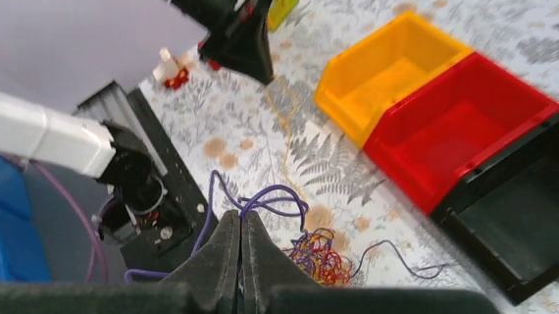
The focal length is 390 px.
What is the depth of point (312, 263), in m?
0.48
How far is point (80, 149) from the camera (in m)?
0.46
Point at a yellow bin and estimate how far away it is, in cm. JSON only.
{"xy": [407, 52], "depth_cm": 58.4}
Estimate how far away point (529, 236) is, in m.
0.42
